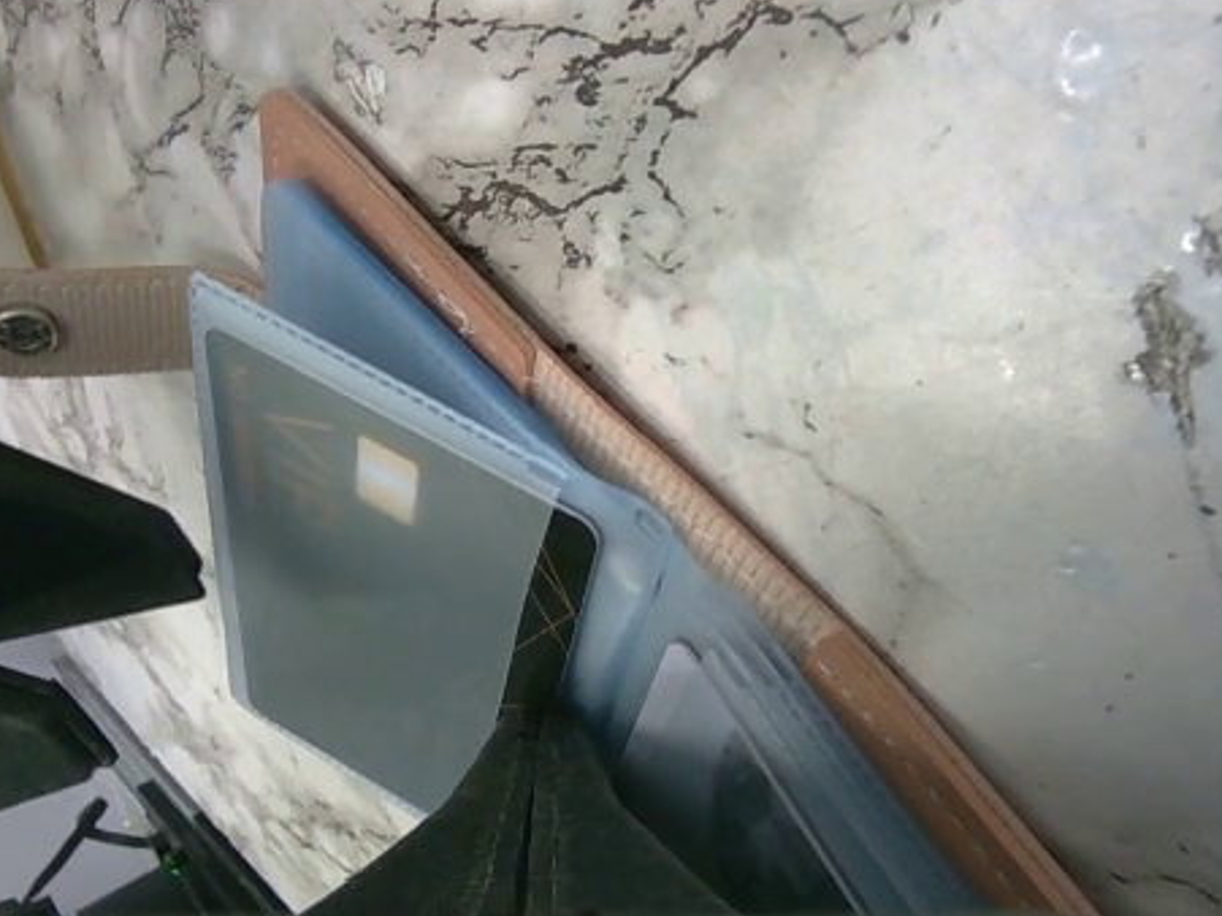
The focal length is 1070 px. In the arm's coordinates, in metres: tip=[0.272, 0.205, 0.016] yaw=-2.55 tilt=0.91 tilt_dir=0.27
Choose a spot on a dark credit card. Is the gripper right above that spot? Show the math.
Dark credit card: pixel (583, 578)
Spot straight below the gripper: (581, 719)
Error right in the image ≈ 0.011 m
Error up in the image ≈ 0.033 m
Image right, in the arm's axes = (cos(yaw), sin(yaw)) = (cos(-2.55), sin(-2.55)) = (-0.830, -0.558)
Image up, in the arm's axes = (-sin(yaw), cos(yaw)) = (0.558, -0.830)
Move = error right * image right + error up * image up = 0.011 * (-0.830, -0.558) + 0.033 * (0.558, -0.830) = (0.009, -0.034) m
Target = tip + move = (0.272, 0.205) + (0.009, -0.034) = (0.281, 0.171) m
Length of the move = sqrt(0.009^2 + (-0.034)^2) = 0.035 m
Lined up (within 0.02 m)? 0.035 >= 0.02, so no
